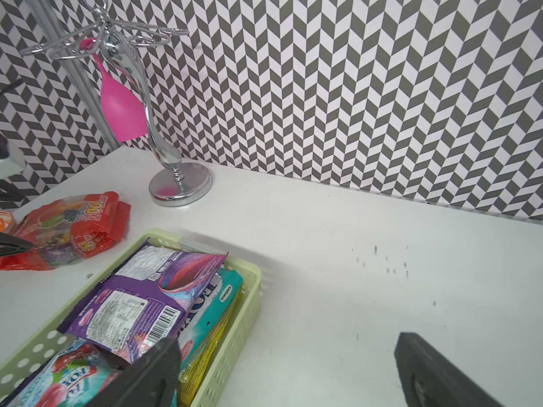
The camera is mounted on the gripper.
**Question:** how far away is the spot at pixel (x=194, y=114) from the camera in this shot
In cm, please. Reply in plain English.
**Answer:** The spot at pixel (x=194, y=114) has a depth from the camera of 59.8 cm.

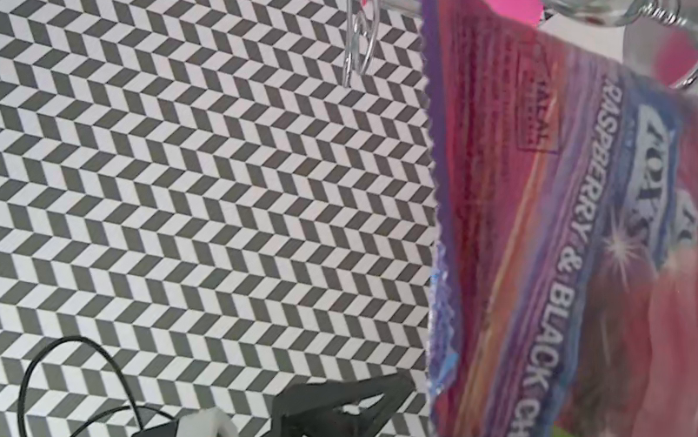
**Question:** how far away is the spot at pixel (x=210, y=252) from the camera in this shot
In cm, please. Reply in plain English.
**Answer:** The spot at pixel (x=210, y=252) has a depth from the camera of 77.5 cm.

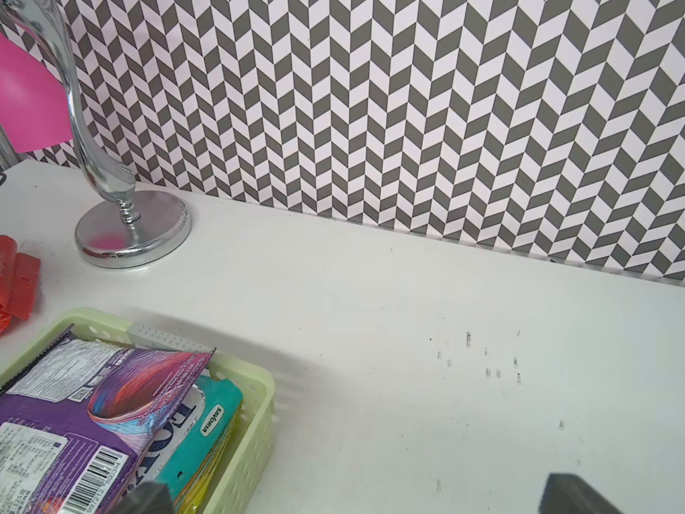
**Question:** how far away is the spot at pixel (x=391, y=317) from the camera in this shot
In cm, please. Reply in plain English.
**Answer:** The spot at pixel (x=391, y=317) has a depth from the camera of 47.2 cm.

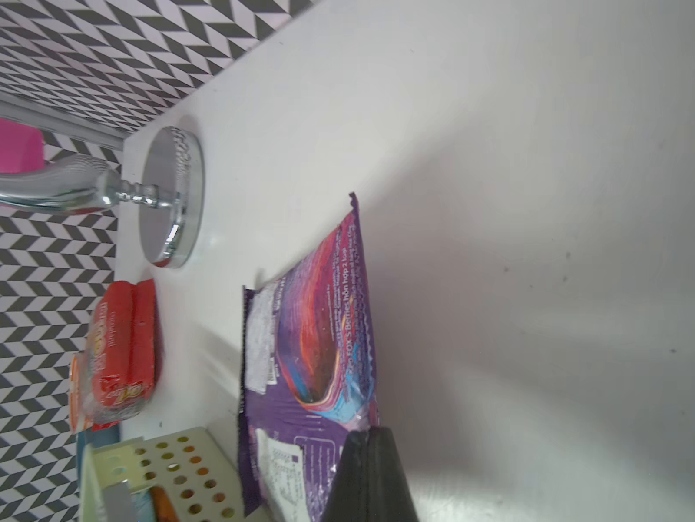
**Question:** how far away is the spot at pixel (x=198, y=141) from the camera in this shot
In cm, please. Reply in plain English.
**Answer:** The spot at pixel (x=198, y=141) has a depth from the camera of 32.7 cm.

